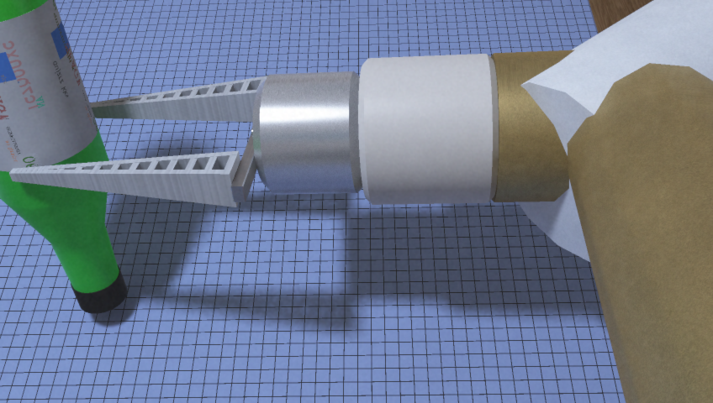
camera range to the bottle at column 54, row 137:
34.8 cm
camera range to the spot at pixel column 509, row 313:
44.0 cm
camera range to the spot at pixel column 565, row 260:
46.1 cm
